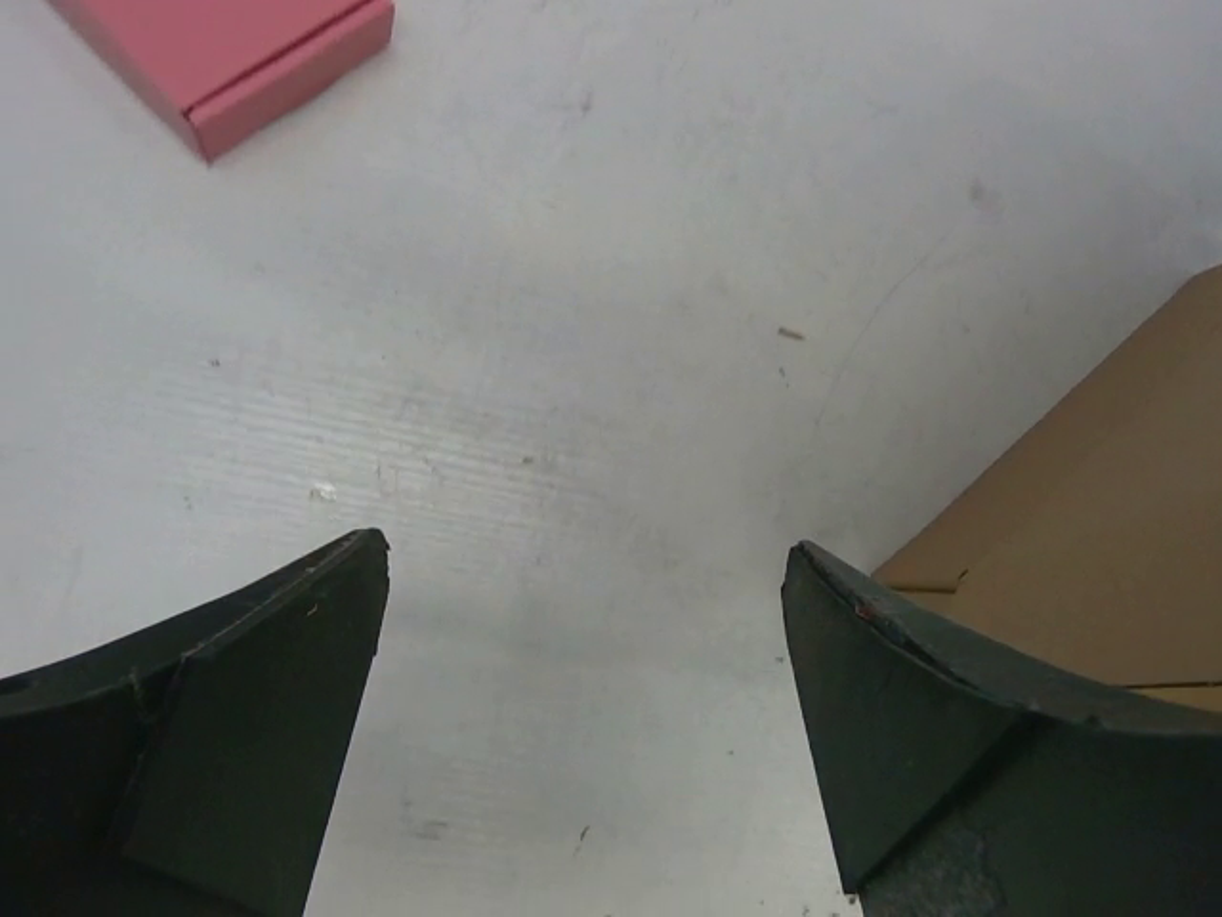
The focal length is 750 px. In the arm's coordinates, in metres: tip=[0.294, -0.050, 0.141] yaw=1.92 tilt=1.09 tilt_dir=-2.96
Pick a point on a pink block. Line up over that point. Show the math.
Pink block: pixel (218, 67)
Going straight down, the gripper lands at: (494, 572)
Gap right in the image ≈ -0.098 m
Gap up in the image ≈ 0.156 m
Image right, in the arm's axes = (cos(yaw), sin(yaw)) = (cos(1.92), sin(1.92)) = (-0.342, 0.940)
Image up, in the arm's axes = (-sin(yaw), cos(yaw)) = (-0.940, -0.342)
Move = gap right × image right + gap up × image up = -0.098 × (-0.342, 0.940) + 0.156 × (-0.940, -0.342) = (-0.113, -0.145) m
New position = tip + move = (0.294, -0.050) + (-0.113, -0.145) = (0.181, -0.195) m
Length of the move = √((-0.113)² + (-0.145)²) = 0.184 m
Lined up before the move (within 0.02 m)? 0.184 ≥ 0.02, so no
